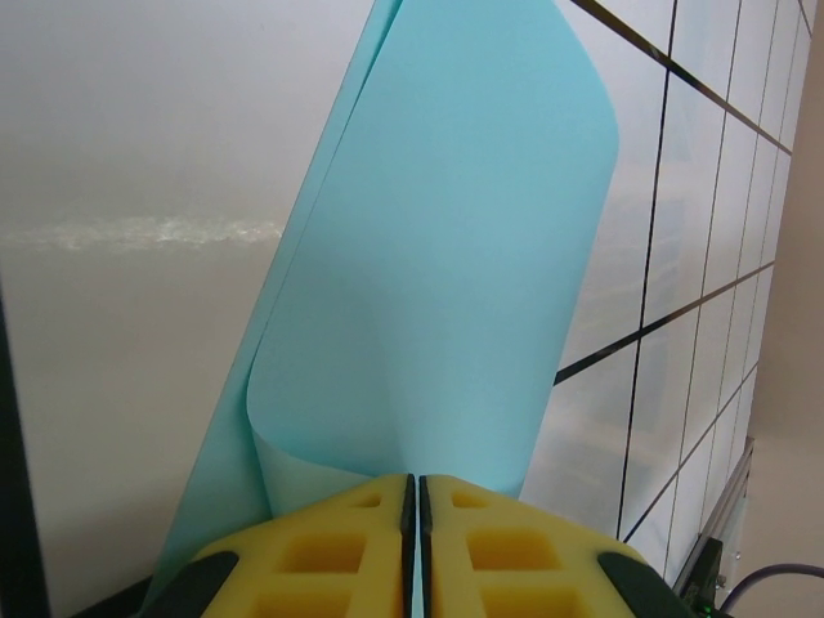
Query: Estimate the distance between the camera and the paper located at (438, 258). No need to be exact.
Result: 0.10 m.
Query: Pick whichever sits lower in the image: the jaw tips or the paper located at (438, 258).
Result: The jaw tips.
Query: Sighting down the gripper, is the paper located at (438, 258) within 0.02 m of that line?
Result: No.
